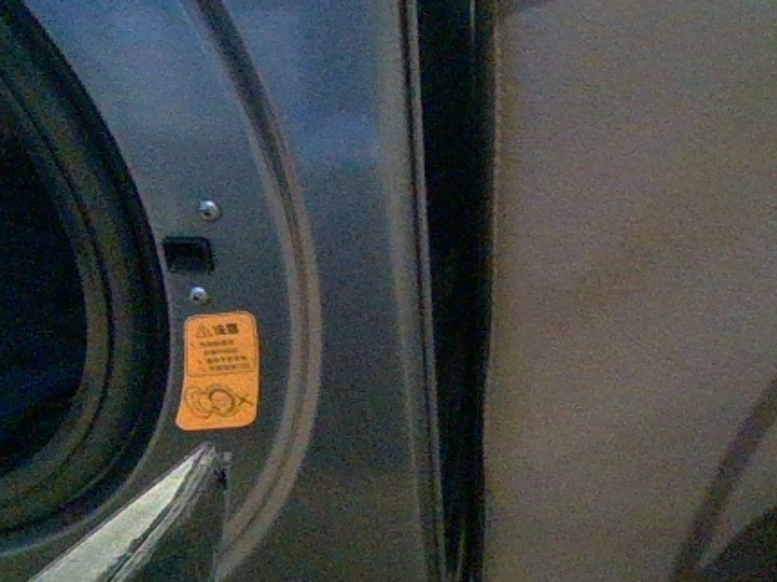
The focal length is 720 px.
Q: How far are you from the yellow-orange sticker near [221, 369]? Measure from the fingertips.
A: 229 millimetres in a straight line.
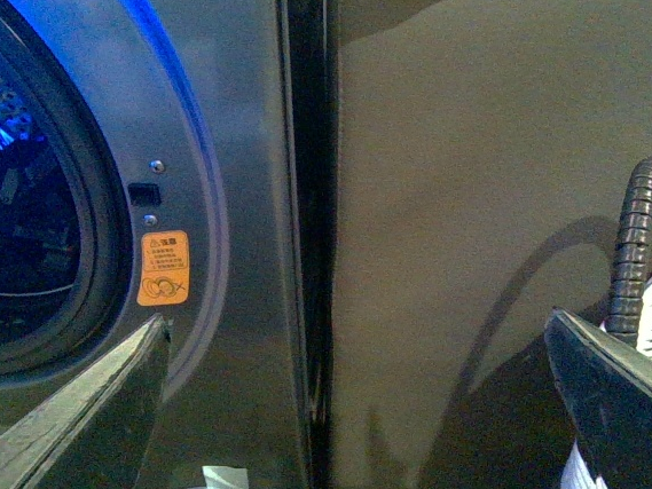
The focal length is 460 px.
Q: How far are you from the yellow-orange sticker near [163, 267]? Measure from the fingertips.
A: 229 millimetres in a straight line.
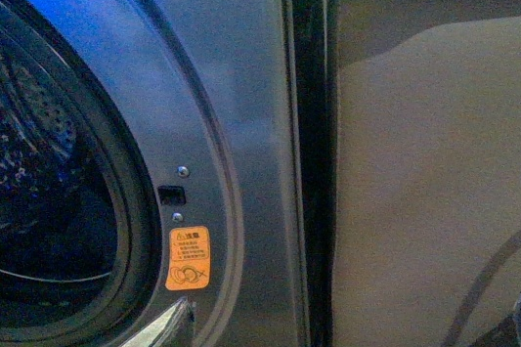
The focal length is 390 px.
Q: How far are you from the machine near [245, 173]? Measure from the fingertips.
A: 179 millimetres in a straight line.
